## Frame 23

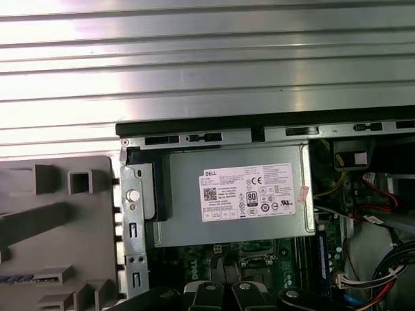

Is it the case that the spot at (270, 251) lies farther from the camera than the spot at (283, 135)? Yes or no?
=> Yes.
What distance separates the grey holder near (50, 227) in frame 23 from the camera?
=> About 33.2 cm.
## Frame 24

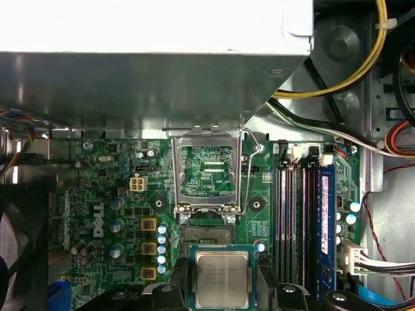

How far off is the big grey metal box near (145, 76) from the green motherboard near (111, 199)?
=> About 14.4 cm.
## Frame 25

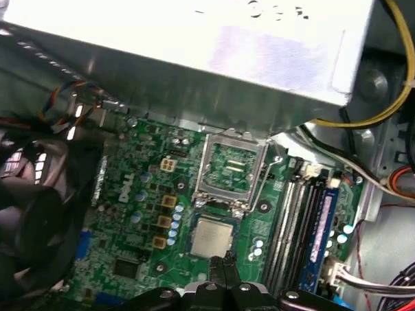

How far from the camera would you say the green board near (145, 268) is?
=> About 23.7 cm.
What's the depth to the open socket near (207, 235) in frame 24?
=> About 20.5 cm.
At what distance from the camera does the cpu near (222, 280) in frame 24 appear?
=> About 14.9 cm.
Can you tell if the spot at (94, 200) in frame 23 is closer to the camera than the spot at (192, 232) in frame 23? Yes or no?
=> No.
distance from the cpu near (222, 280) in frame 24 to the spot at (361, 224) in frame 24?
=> About 13.5 cm.
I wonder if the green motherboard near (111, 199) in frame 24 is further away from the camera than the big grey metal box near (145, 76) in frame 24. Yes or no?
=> Yes.
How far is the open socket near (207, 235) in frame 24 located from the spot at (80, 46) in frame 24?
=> About 16.5 cm.
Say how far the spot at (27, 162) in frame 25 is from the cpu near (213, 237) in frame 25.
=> About 15.4 cm.
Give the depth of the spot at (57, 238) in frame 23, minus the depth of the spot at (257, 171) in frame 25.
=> 13.1 cm.
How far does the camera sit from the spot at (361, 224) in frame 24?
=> About 21.6 cm.
